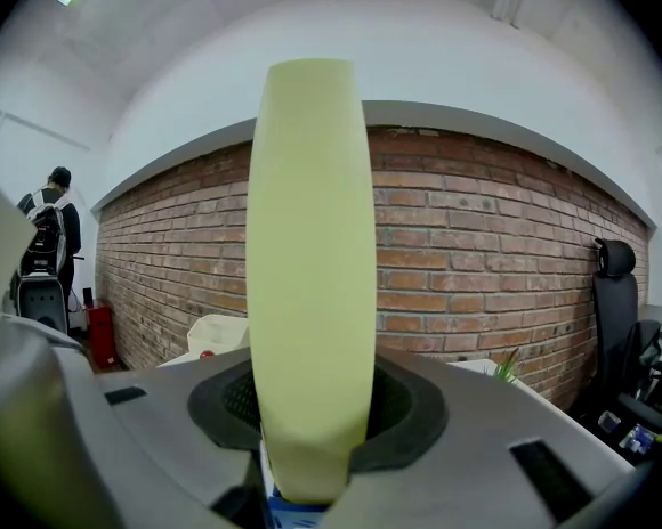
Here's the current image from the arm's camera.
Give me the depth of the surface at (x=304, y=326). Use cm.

5.5

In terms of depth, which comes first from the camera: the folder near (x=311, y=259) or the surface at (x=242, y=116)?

folder near (x=311, y=259)

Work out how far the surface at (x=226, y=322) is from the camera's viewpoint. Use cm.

33.6

